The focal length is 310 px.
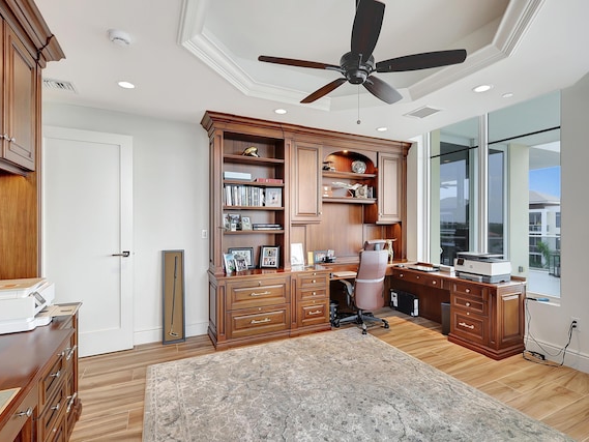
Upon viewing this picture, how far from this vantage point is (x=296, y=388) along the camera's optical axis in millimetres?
2572

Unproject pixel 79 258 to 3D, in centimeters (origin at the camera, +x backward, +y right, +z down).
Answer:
(-335, -223, 39)

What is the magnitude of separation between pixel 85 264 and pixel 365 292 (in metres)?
3.13

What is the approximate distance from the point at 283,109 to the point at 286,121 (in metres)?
0.43

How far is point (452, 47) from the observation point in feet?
8.72

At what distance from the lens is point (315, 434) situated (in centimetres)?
202

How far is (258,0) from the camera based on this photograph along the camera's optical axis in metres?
2.22

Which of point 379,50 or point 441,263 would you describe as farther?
point 441,263

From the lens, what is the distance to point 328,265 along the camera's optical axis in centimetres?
441

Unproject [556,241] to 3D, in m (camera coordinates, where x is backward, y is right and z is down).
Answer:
(-3.14, 2.72, 0.22)

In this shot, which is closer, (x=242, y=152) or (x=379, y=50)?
(x=379, y=50)

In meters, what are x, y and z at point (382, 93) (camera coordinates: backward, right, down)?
(-2.32, 0.66, -0.95)

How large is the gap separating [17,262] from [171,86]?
177 centimetres

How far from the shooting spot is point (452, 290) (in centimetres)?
359

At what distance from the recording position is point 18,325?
1.73 m

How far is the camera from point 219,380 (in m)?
2.73

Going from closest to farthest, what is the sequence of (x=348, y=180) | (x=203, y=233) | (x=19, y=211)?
(x=19, y=211)
(x=203, y=233)
(x=348, y=180)

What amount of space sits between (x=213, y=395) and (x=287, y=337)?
1342 millimetres

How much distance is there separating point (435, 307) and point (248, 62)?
152 inches

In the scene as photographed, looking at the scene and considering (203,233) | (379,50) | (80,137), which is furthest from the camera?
(203,233)

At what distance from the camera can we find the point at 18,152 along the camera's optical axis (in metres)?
1.83

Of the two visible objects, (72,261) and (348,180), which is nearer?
(72,261)

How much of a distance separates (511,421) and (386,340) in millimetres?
1603
